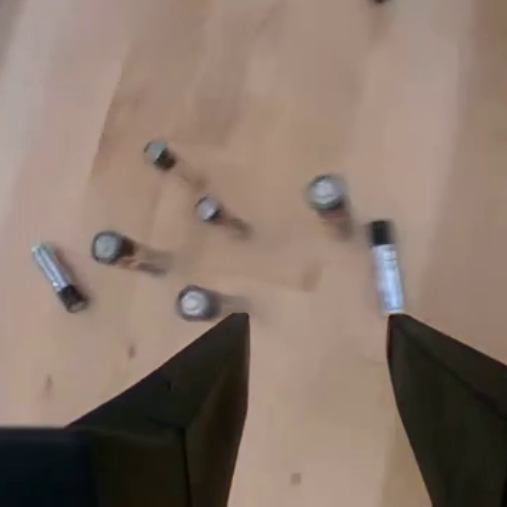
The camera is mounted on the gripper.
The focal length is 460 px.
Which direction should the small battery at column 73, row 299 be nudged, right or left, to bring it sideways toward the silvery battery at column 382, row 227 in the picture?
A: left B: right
B
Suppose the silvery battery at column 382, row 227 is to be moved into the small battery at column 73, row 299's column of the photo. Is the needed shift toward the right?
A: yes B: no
B
